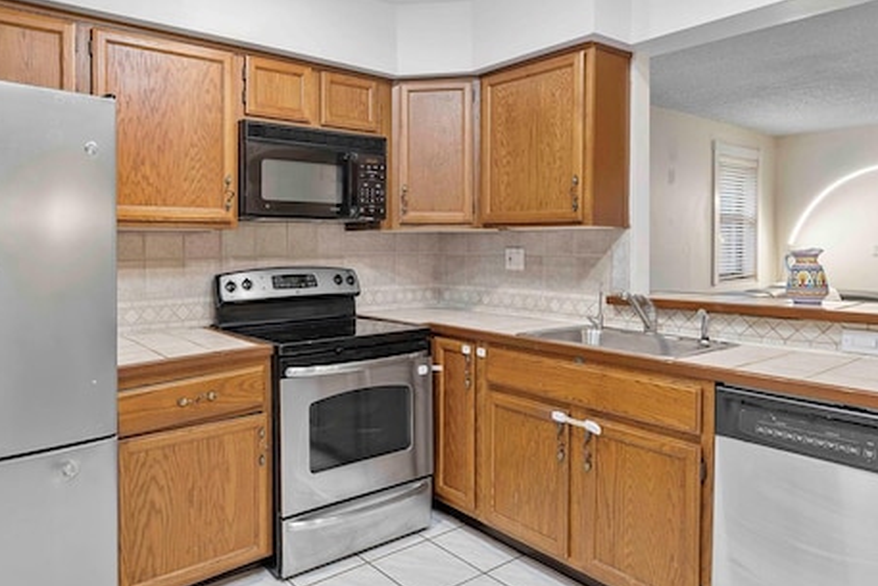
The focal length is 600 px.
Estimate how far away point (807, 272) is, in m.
2.180
